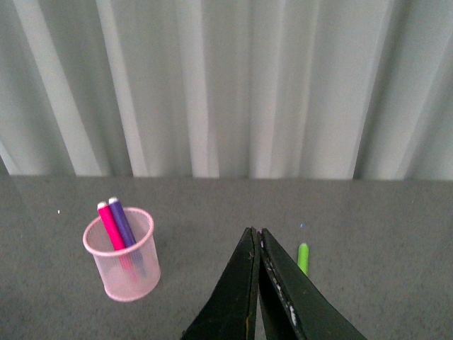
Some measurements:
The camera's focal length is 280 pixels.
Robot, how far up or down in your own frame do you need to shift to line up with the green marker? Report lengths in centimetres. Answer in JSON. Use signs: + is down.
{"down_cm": 25.9}

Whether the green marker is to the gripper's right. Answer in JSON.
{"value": true}

